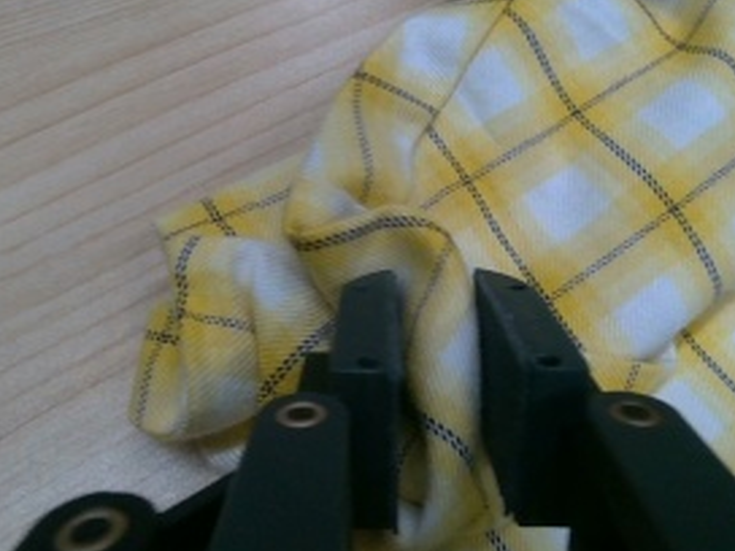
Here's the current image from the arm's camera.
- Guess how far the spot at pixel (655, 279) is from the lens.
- The spot at pixel (655, 279) has a depth from the camera of 0.099 m.
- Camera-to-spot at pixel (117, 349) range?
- Looking through the camera, the spot at pixel (117, 349) is about 0.114 m away.
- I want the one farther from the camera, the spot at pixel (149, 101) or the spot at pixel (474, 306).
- Seen from the camera, of the spot at pixel (149, 101) and the spot at pixel (474, 306) the further one is the spot at pixel (149, 101).
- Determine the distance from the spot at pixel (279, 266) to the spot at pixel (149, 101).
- Measured in 3D, the distance from the spot at pixel (279, 266) to the spot at pixel (149, 101) is 0.079 m.
